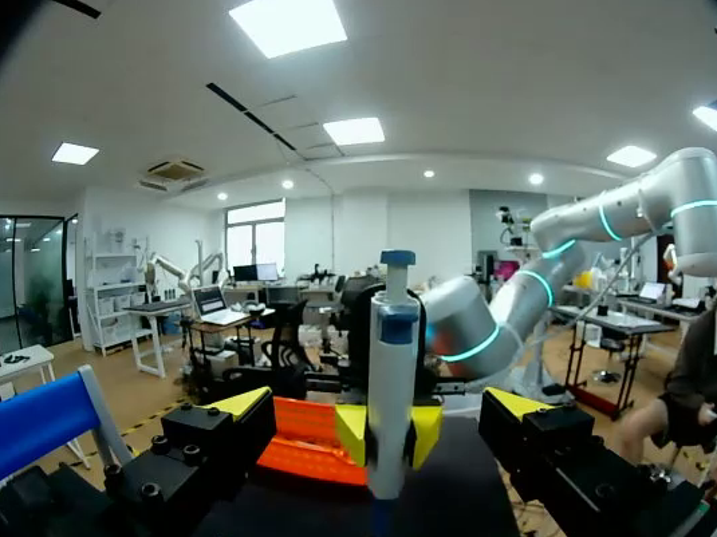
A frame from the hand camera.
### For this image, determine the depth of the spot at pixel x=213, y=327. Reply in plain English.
That's 1.79 m.

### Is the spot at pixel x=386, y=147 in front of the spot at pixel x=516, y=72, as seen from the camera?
no

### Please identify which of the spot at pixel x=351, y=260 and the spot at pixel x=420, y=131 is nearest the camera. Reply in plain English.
The spot at pixel x=420, y=131.

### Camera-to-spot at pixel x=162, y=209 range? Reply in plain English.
Roughly 4.40 m from the viewpoint.

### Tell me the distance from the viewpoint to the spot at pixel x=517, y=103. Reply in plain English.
Around 2.06 m.

